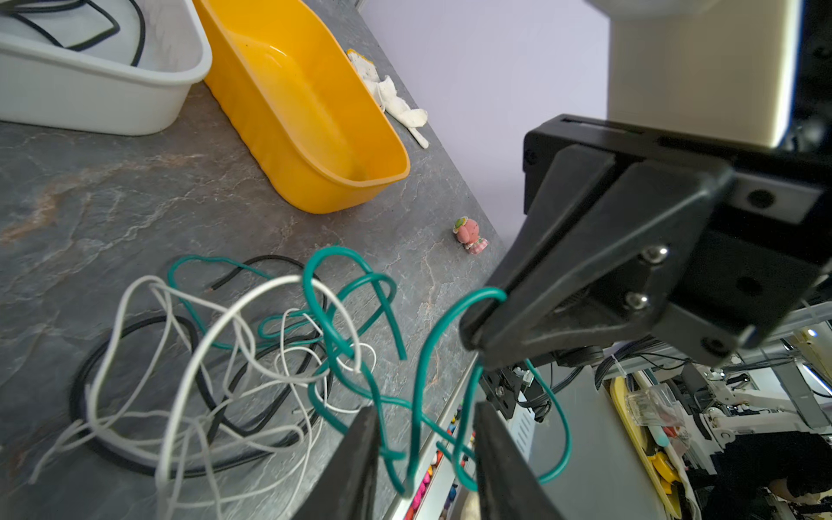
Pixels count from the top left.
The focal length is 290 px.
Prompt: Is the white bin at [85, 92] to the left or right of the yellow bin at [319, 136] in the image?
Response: left

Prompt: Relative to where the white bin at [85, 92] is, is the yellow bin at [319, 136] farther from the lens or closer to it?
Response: farther

